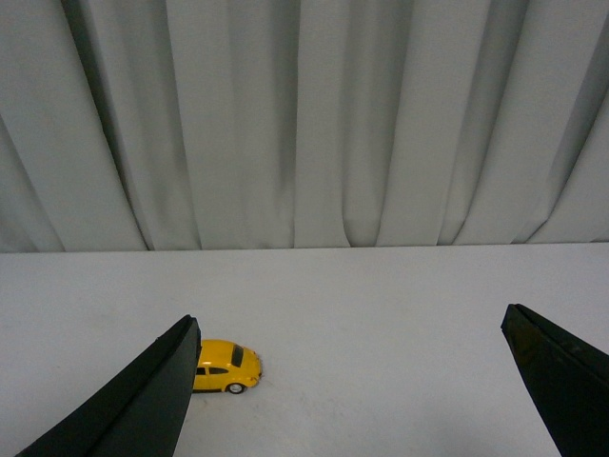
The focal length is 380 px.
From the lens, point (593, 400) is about 6.9 cm away.
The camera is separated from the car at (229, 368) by 35.8 cm.
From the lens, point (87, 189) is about 51.8 cm away.
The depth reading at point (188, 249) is 58.9 cm.
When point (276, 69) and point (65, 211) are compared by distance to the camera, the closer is point (276, 69).
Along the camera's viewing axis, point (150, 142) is 48.5 cm out.
